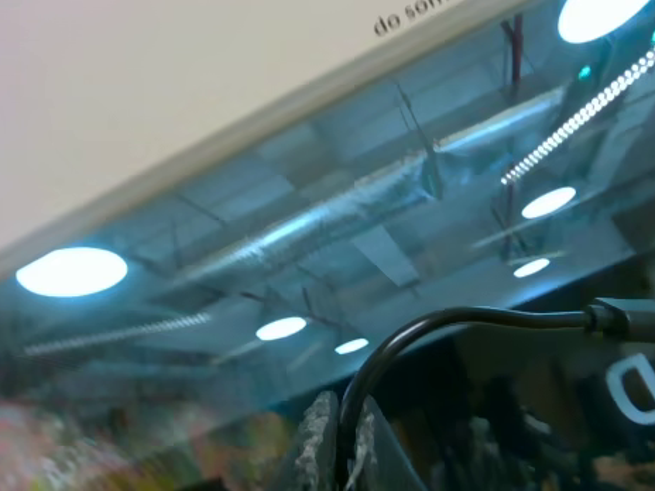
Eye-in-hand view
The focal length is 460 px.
Tell me: point column 110, row 28 or point column 295, row 17, which is nearer the camera? Reply in plain English.
Looking at point column 110, row 28 and point column 295, row 17, the camera sits closer to point column 295, row 17.
What depth does the camera see point column 44, row 217 at? No need to be exact. Reply in plain English.
From the viewpoint of this photo, point column 44, row 217 is 38 inches away.
How far away does point column 86, row 131 sit from the point where this was shot? No need to be exact. Reply in plain English.
Point column 86, row 131 is at a depth of 38 inches.
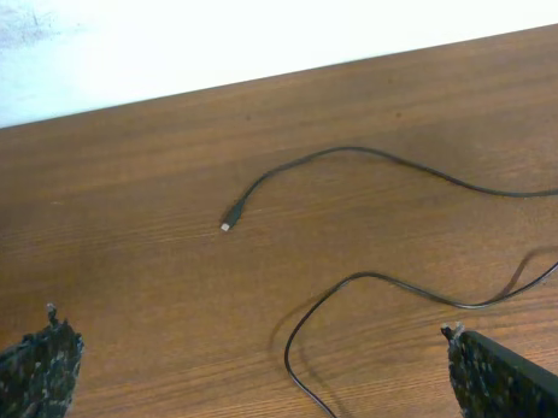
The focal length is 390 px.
Tell me: point column 463, row 107 or point column 536, row 396, which is nearer the camera? Reply in plain English.
Looking at point column 463, row 107 and point column 536, row 396, the camera sits closer to point column 536, row 396.
What depth does the camera see point column 441, row 72 at? No need to be exact. Reply in plain English.
From the viewpoint of this photo, point column 441, row 72 is 22 inches away.
How far away does point column 168, row 381 sit from the point where this was shot? No need to be exact. Reply in plain English.
Point column 168, row 381 is at a depth of 14 inches.
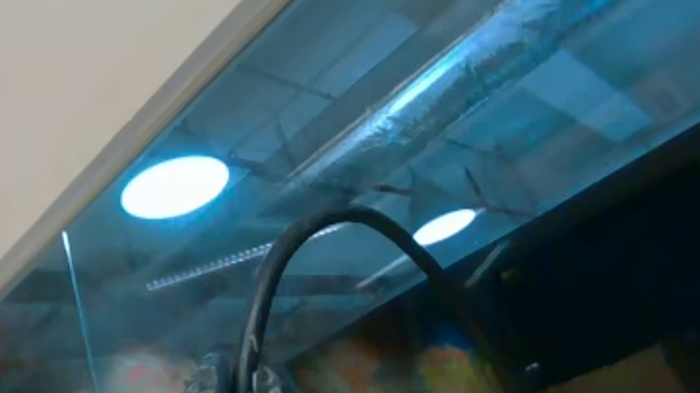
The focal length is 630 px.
Tell me: point column 146, row 30 or point column 553, row 157, which is nearer the camera? Reply in plain English.
Looking at point column 146, row 30 and point column 553, row 157, the camera sits closer to point column 146, row 30.
What depth does the camera see point column 289, row 150 at? No need to be exact. Reply in plain English.
From the viewpoint of this photo, point column 289, row 150 is 115 inches away.
How far away does point column 76, row 380 sit from the point where this was shot? No need to be exact. Reply in plain English.
Point column 76, row 380 is at a depth of 108 inches.
